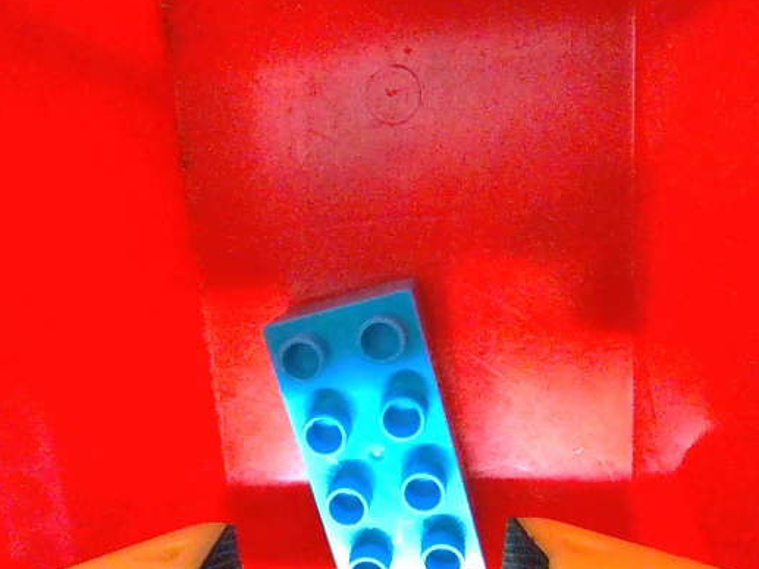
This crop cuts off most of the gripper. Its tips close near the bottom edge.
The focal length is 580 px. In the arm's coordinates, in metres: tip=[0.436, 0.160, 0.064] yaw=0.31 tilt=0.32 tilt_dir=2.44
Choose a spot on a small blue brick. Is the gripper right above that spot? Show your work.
Small blue brick: pixel (353, 365)
Where the gripper would land: (392, 480)
Gap right in the picture: about -0.008 m
Gap up in the picture: about 0.025 m
Picture right, in the arm's axes = (cos(yaw), sin(yaw)) = (cos(0.31), sin(0.31)) = (0.952, 0.305)
Picture up, in the arm's axes = (-sin(yaw), cos(yaw)) = (-0.305, 0.952)
Move = gap right * picture right + gap up * picture up = -0.008 * (0.952, 0.305) + 0.025 * (-0.305, 0.952) = (-0.015, 0.021) m
New position = tip + move = (0.436, 0.160) + (-0.015, 0.021) = (0.421, 0.181) m
Length of the move = sqrt((-0.015)^2 + 0.021^2) = 0.026 m
Lined up (within 0.02 m)? 0.026 >= 0.02, so no
